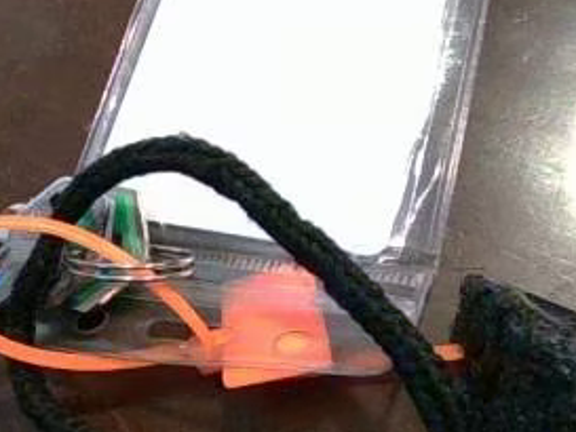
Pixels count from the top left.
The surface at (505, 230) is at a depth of 131 millimeters.
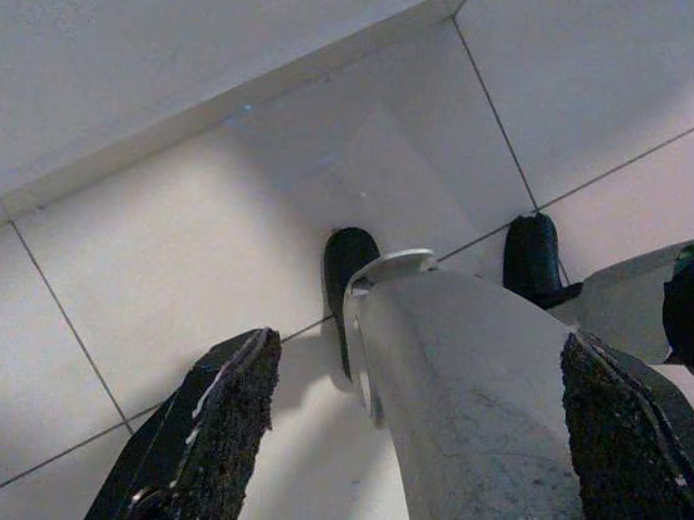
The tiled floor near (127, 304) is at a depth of 574 millimeters.
